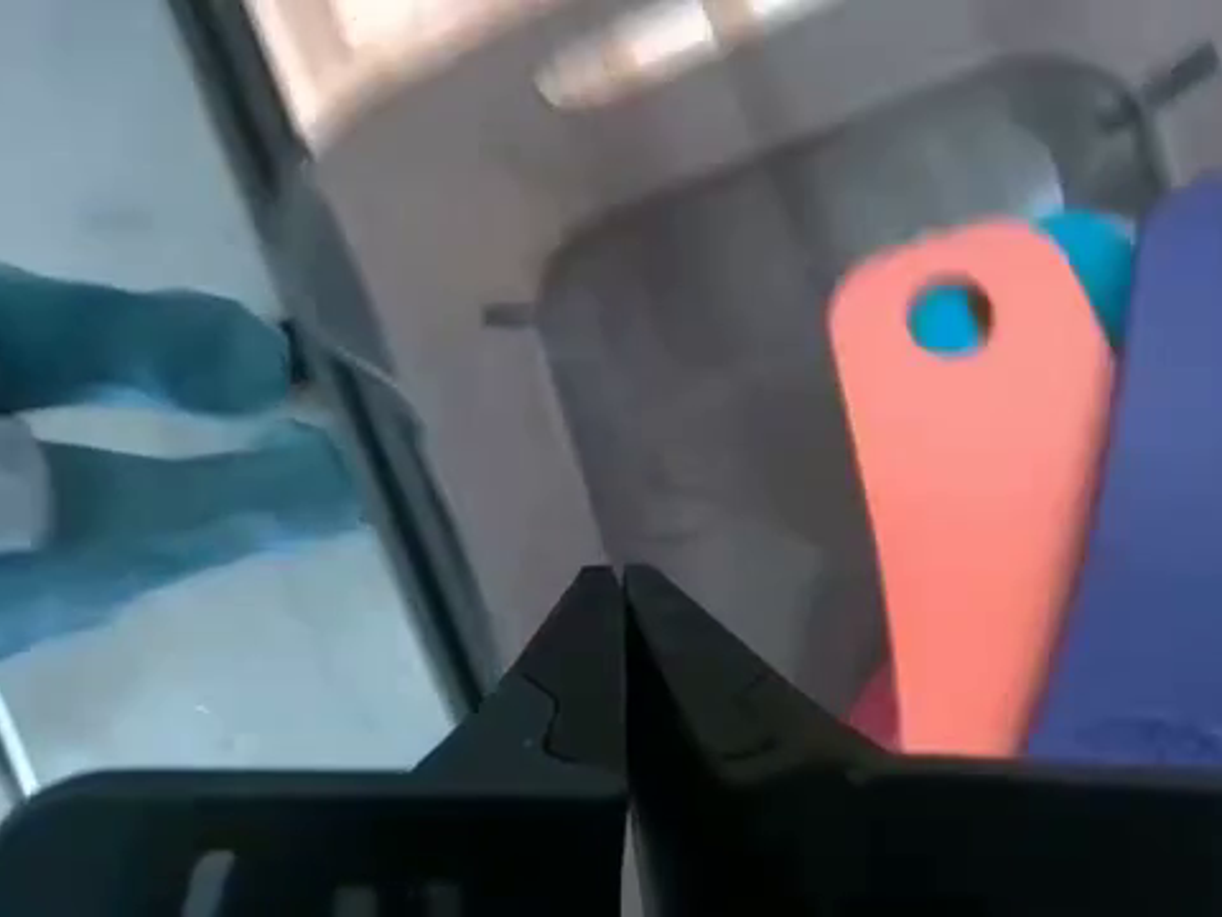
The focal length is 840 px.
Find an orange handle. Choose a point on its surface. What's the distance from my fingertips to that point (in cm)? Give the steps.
Where the fingertips would meet: at (609, 606), depth ≈ 10.9 cm
Orange handle: at (971, 485), depth ≈ 10.3 cm
Forward = object depth − fingertip depth = 10.3 − 10.9 = -0.6 cm
Right of the fingertips ≈ 4.5 cm
Down from the fingertips ≈ -1.6 cm
Straight-line distance = √(forward² + right² + down²) = √((-0.6)² + 4.5² + (-1.6)²) = 4.8 cm
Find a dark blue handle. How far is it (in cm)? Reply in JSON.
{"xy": [1220, 436], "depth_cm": 9.1}
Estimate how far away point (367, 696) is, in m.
1.144
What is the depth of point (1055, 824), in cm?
3.5
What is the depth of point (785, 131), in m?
0.167
